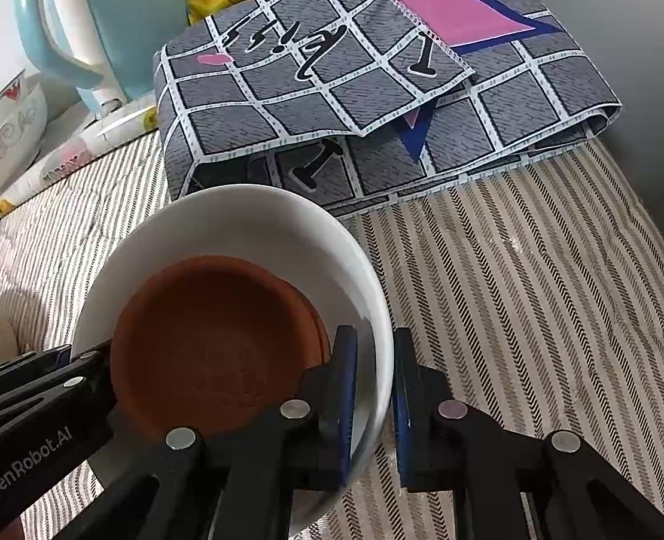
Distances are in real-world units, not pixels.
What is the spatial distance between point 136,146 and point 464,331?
289 millimetres

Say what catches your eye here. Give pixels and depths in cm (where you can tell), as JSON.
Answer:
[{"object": "folded grey checked cloth", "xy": [366, 88], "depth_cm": 18.3}, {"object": "light blue kettle", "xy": [72, 3]}]

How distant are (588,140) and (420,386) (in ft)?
0.577

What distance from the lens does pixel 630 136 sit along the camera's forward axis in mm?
256

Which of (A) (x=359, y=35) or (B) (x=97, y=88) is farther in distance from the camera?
(B) (x=97, y=88)

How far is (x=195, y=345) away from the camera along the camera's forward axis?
12.4 centimetres

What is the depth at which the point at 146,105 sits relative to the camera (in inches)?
9.92

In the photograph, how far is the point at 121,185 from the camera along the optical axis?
255 millimetres

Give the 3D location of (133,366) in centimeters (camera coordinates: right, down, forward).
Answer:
(-6.8, 3.3, 11.0)

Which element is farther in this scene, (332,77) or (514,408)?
(332,77)

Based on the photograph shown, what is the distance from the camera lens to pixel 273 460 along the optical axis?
65 millimetres

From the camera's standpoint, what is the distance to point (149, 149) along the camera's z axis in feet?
0.874

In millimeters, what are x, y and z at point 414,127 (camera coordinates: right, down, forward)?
(44, -77, 185)

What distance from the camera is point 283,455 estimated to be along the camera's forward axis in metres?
0.068

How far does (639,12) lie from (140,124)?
0.439m

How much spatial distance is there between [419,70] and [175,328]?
0.177 metres

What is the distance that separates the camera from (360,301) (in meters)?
0.112
